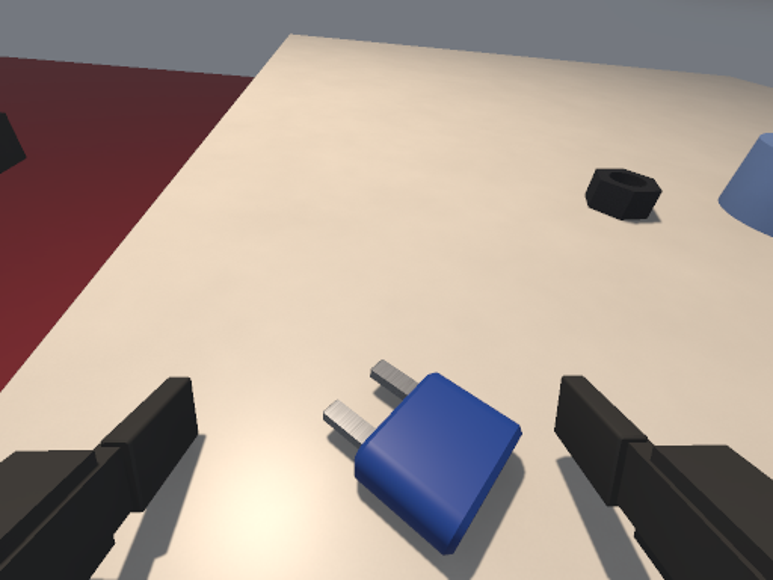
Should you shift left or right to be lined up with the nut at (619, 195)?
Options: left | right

right

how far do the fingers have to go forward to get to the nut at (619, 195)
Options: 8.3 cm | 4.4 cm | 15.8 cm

15.8 cm

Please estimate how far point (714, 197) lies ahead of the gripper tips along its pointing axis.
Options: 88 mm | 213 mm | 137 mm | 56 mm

213 mm

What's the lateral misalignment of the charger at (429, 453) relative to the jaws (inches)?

right: 0.5 in

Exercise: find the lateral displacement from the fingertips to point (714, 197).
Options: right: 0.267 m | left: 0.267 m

right: 0.267 m

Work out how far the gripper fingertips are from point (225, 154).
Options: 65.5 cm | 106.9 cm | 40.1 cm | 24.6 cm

24.6 cm

